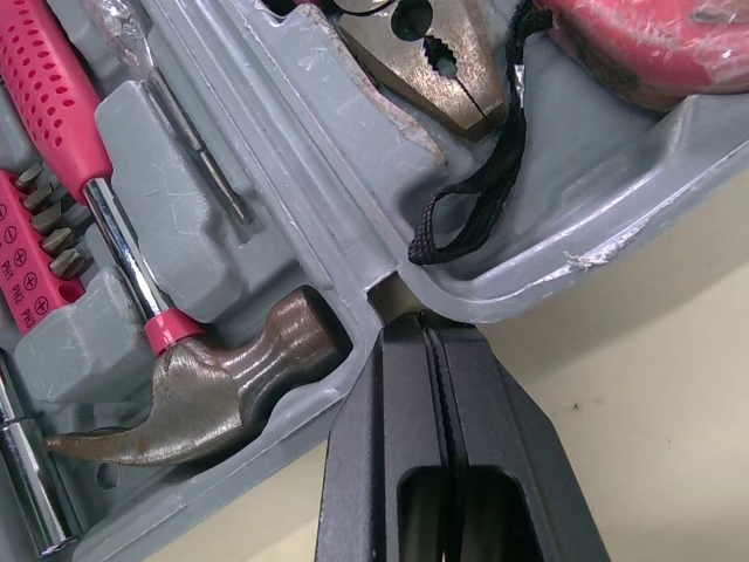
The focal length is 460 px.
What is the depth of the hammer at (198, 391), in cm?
10.6
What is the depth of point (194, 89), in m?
0.11
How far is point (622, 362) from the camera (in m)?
0.09
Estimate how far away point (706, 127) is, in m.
0.08
